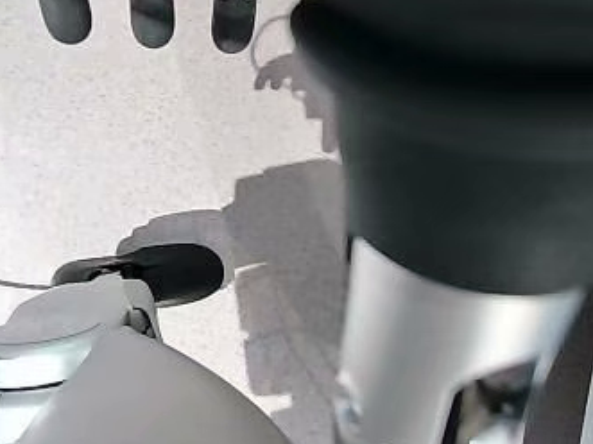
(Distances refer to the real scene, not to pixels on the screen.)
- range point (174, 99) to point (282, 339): 0.297 metres
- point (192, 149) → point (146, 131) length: 0.056 metres
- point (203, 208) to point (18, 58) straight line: 0.251 metres
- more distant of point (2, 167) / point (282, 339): Point (282, 339)
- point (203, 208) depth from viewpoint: 0.605 metres
